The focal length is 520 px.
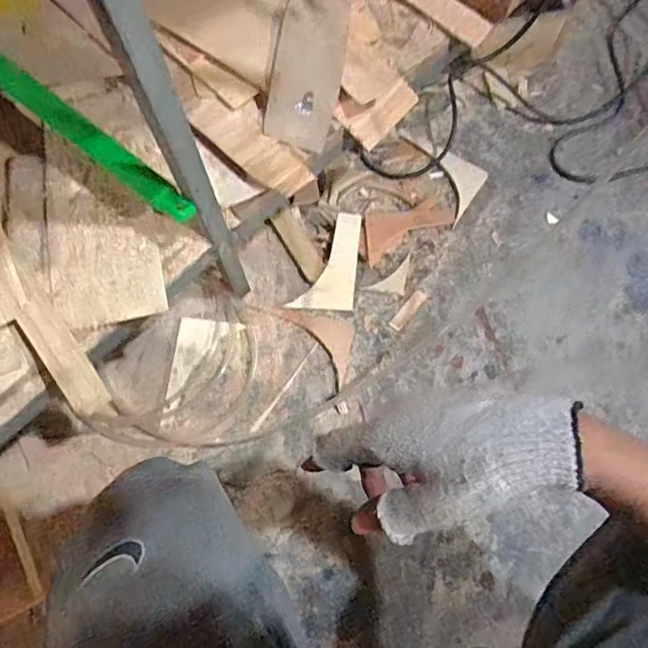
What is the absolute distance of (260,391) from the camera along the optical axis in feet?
2.258

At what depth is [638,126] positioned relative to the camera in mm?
826

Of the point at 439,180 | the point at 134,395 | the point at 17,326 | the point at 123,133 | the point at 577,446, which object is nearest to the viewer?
the point at 577,446

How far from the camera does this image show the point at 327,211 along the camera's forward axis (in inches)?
30.23

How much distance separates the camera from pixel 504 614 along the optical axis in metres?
0.596

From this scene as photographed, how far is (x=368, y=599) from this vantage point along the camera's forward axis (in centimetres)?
60.6

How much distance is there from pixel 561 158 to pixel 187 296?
0.626 m

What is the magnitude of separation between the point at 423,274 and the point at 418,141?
22.3cm

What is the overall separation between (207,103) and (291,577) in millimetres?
556

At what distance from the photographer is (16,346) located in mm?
504

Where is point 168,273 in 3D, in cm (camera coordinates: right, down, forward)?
(-16.6, -5.4, 55.2)

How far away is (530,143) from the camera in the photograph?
2.704 ft

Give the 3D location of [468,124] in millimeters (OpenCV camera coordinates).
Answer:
(234, -322, 837)

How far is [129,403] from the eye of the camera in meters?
0.676

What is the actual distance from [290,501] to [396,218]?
42.6 cm

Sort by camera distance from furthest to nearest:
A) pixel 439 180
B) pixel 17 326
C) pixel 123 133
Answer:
pixel 439 180 → pixel 123 133 → pixel 17 326

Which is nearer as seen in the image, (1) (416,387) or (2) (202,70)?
(2) (202,70)

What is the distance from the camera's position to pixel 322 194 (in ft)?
2.552

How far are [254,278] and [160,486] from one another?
0.445 metres

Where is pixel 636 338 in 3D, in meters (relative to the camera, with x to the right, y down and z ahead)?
(0.424, 0.020, 0.703)

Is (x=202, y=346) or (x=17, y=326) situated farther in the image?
(x=202, y=346)

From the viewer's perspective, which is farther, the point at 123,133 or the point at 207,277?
the point at 207,277

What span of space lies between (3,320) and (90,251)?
105 millimetres
